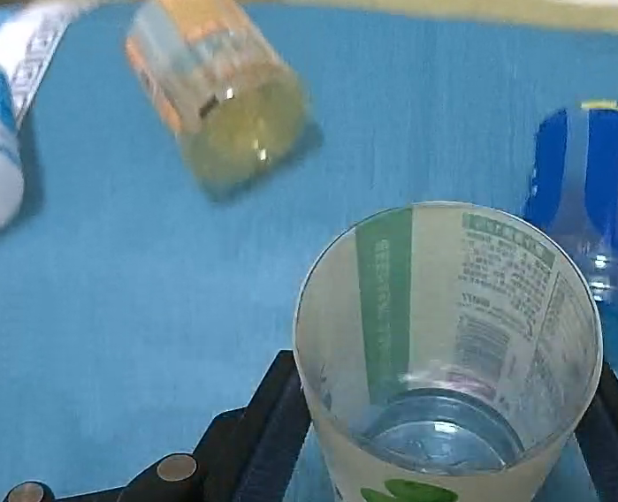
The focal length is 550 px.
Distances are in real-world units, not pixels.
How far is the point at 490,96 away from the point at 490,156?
1.46 inches

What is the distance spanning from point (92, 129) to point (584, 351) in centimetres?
25.7

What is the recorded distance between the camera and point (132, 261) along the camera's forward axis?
0.778ft

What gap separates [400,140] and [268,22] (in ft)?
0.357

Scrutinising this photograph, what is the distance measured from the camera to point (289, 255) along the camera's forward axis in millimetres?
231

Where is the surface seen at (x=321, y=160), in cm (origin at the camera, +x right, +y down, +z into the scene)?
(0.5, -4.1, 24.9)

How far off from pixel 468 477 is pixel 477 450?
0.072m

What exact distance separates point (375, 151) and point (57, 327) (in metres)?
0.169

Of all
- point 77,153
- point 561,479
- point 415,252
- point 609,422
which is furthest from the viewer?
point 77,153

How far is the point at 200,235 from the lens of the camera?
0.784 feet

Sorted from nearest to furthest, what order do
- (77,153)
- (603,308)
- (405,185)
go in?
(603,308) → (405,185) → (77,153)

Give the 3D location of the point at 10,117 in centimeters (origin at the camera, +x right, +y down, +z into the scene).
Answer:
(-15.4, -6.2, 23.9)

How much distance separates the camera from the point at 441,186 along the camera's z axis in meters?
0.238

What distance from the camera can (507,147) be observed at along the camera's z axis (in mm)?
244

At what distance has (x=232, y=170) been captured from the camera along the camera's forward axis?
23.3cm

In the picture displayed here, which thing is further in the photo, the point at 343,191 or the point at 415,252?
the point at 343,191

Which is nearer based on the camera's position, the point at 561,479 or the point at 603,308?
the point at 603,308

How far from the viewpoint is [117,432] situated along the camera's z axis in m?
0.209

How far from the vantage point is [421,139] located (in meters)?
0.249

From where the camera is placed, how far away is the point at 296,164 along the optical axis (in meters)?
0.249

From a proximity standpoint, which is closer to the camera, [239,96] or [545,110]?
[239,96]

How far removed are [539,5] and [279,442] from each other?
1.910 ft

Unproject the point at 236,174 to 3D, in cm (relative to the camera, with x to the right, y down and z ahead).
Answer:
(-3.2, -3.3, 23.7)
